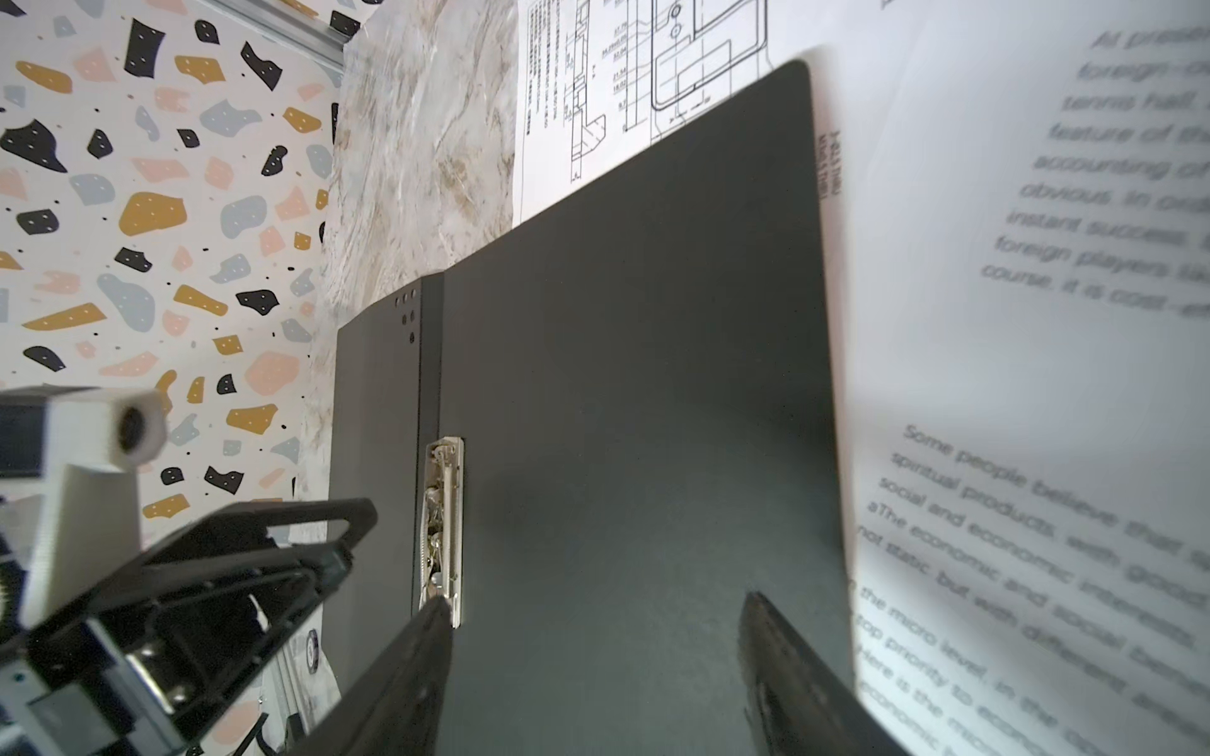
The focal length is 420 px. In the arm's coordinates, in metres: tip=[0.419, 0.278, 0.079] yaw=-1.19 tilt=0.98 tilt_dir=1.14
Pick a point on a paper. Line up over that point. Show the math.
Paper: pixel (1023, 295)
Spot straight below the gripper: (716, 568)
Gap right in the image ≈ 0.077 m
Gap up in the image ≈ 0.063 m
Image right, in the arm's axes = (cos(yaw), sin(yaw)) = (cos(-1.19), sin(-1.19)) = (0.372, -0.928)
Image up, in the arm's axes = (-sin(yaw), cos(yaw)) = (0.928, 0.372)
Move = gap right × image right + gap up × image up = 0.077 × (0.372, -0.928) + 0.063 × (0.928, 0.372) = (0.087, -0.048) m
New position = tip + move = (0.419, 0.278) + (0.087, -0.048) = (0.506, 0.230) m
Distance to move = √(0.087² + (-0.048)²) = 0.099 m
Lined up to begin with (within 0.02 m)? 0.099 ≥ 0.02, so no
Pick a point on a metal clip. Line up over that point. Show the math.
Metal clip: pixel (443, 455)
Spot straight below the gripper: (716, 568)
Gap right in the image ≈ -0.175 m
Gap up in the image ≈ 0.033 m
Image right, in the arm's axes = (cos(yaw), sin(yaw)) = (cos(-1.19), sin(-1.19)) = (0.372, -0.928)
Image up, in the arm's axes = (-sin(yaw), cos(yaw)) = (0.928, 0.372)
Move = gap right × image right + gap up × image up = -0.175 × (0.372, -0.928) + 0.033 × (0.928, 0.372) = (-0.034, 0.175) m
New position = tip + move = (0.419, 0.278) + (-0.034, 0.175) = (0.385, 0.453) m
Distance to move = √((-0.034)² + 0.175²) = 0.178 m
Lined up to begin with (within 0.02 m)? 0.178 ≥ 0.02, so no
